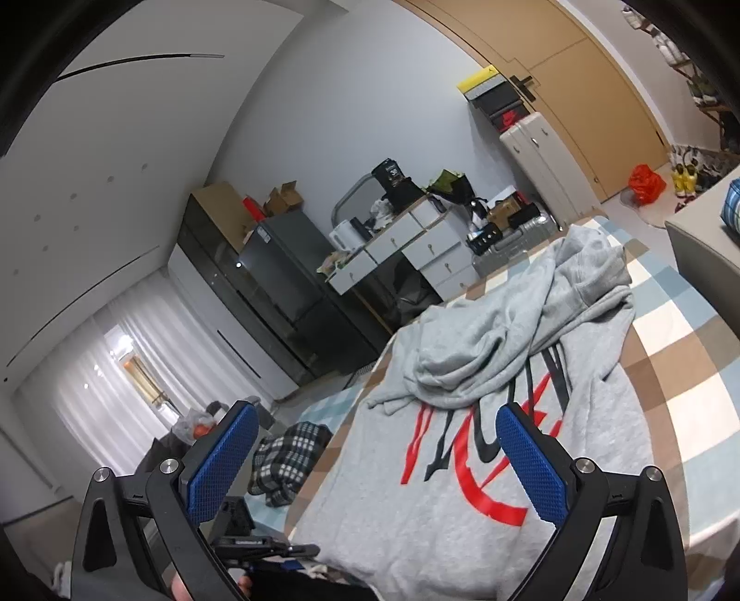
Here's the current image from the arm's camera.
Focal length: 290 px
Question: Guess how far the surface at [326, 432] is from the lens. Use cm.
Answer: 74.5 cm

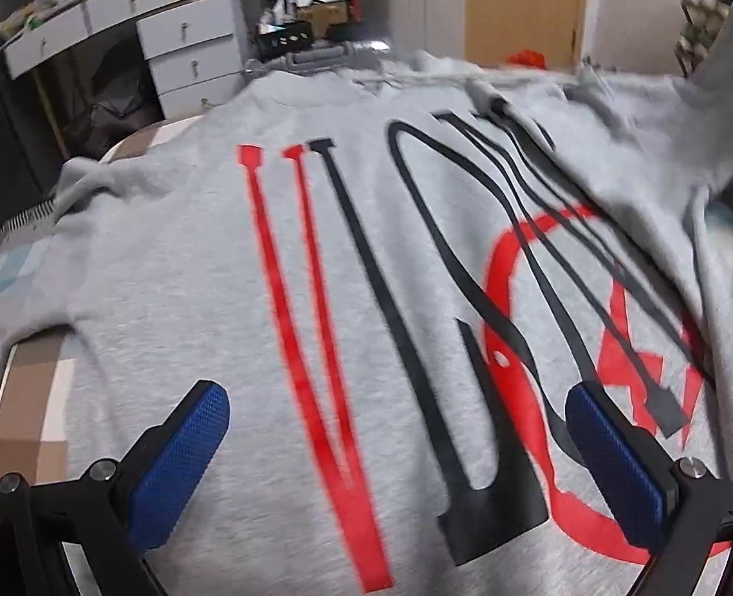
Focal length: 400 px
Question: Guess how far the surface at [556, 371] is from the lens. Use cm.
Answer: 18.2 cm

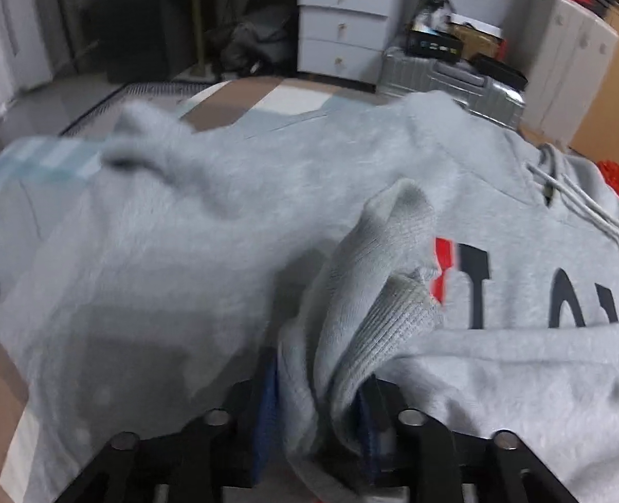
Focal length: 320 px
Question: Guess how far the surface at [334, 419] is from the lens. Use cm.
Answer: 9.1 cm

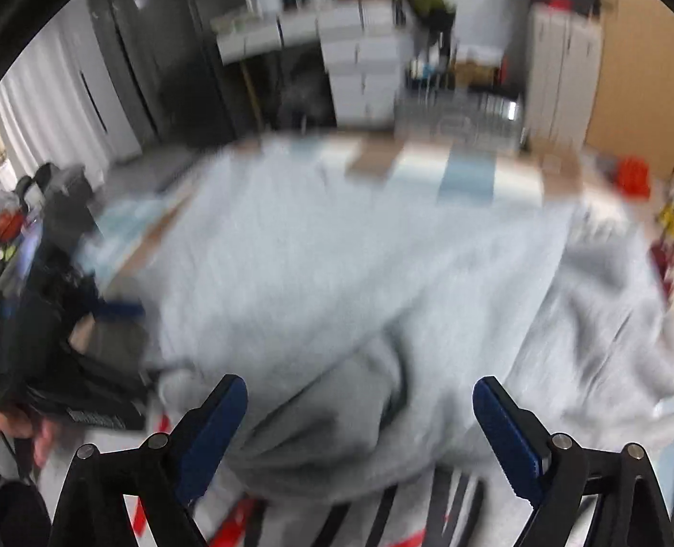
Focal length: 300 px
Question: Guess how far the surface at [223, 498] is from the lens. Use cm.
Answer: 14.7 cm

